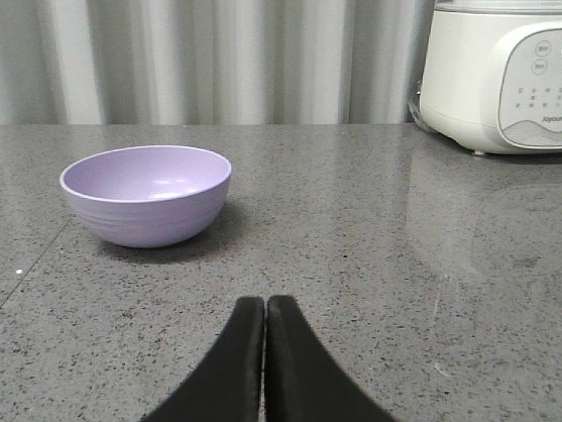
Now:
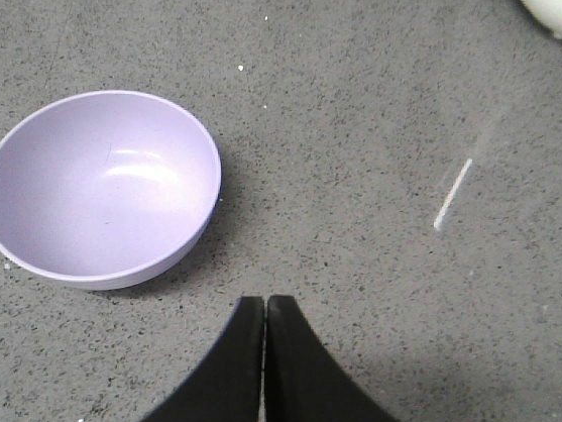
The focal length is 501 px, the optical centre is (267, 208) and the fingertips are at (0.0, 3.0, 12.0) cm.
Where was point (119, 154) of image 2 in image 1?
[156, 183]
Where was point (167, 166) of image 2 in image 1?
[191, 185]
